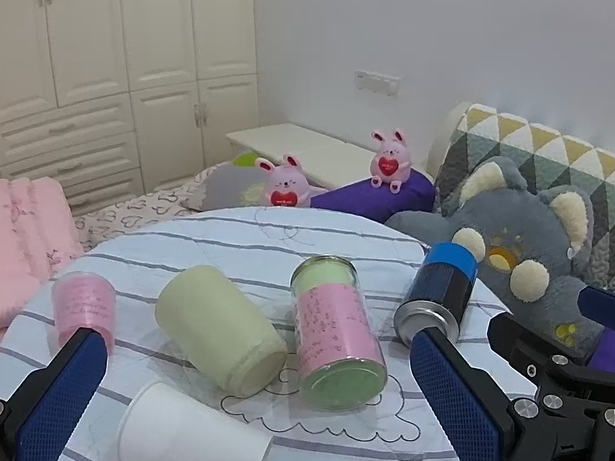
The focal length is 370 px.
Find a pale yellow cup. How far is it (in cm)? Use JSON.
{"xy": [219, 330], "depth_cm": 27.4}
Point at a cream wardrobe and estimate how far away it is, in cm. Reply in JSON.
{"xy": [55, 11], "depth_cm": 141.0}
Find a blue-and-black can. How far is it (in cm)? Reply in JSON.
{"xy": [440, 300], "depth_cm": 28.2}
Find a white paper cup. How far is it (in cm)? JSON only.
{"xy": [192, 443], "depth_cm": 19.1}
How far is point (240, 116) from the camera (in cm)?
221.3
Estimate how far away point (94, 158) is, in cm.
184.7
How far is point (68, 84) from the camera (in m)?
1.619
